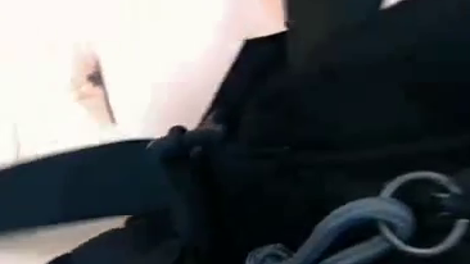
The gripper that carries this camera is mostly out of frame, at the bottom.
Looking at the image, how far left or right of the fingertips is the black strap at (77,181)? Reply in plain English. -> That's 2.3 inches left.
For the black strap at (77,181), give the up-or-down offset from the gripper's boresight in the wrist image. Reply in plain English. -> Estimate: 0.4 inches up.
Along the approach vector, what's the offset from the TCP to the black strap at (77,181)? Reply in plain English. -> Around 1.5 inches forward.
